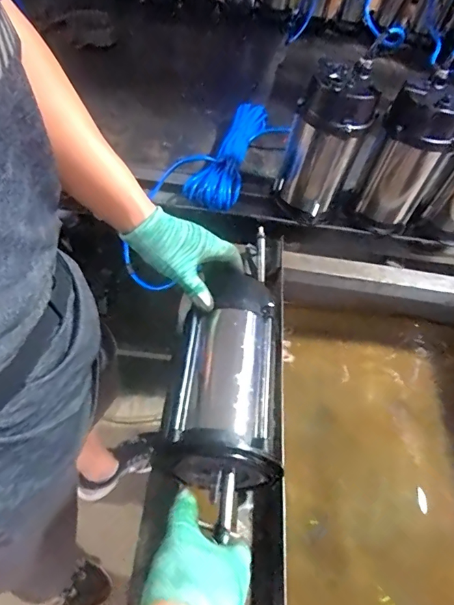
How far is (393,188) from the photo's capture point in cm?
88.0

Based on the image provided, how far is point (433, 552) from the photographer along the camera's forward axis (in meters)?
0.678

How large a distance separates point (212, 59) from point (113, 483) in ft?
4.239

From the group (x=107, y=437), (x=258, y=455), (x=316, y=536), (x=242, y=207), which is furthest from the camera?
(x=107, y=437)

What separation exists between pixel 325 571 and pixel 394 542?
4.66 inches

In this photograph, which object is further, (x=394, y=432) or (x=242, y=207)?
(x=242, y=207)

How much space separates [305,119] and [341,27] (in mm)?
1005

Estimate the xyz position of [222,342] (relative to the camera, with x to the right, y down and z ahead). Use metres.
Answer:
(-0.005, 0.048, 0.531)

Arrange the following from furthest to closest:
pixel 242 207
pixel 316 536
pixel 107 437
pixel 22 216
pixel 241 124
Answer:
pixel 107 437, pixel 241 124, pixel 242 207, pixel 316 536, pixel 22 216

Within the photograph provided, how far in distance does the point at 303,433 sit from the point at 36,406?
0.498m

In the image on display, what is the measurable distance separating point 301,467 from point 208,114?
0.807 metres

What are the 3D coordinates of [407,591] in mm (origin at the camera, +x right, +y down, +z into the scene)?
(266, 426, 647)

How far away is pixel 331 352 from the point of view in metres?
0.845

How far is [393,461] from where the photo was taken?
2.442ft

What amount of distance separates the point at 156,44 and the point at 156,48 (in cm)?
1.2

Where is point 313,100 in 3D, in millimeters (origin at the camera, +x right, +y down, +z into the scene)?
(133, -311, 675)

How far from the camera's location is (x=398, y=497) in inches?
28.24

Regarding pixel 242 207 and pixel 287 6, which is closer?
pixel 242 207

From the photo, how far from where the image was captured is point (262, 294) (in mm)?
576

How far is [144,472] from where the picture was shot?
4.065ft

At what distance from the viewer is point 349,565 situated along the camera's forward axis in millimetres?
665

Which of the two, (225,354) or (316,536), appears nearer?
(225,354)

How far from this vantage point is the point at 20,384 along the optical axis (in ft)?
1.258
